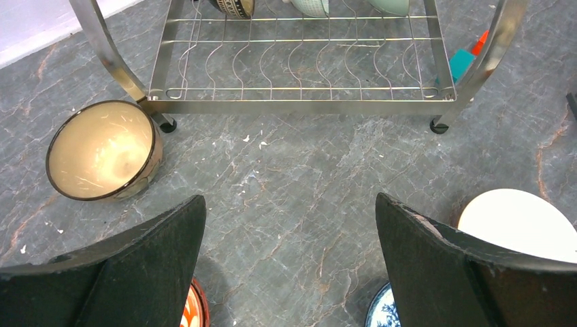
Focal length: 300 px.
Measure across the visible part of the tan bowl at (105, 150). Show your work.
Actual span ~ 13.4 cm
Edges: (47, 154), (162, 146)
Span in the image = sqrt((162 - 47)**2 + (154 - 146)**2) = 115 px
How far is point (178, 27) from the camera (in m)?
0.494
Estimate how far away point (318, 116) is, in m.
0.417
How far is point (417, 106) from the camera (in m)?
0.353
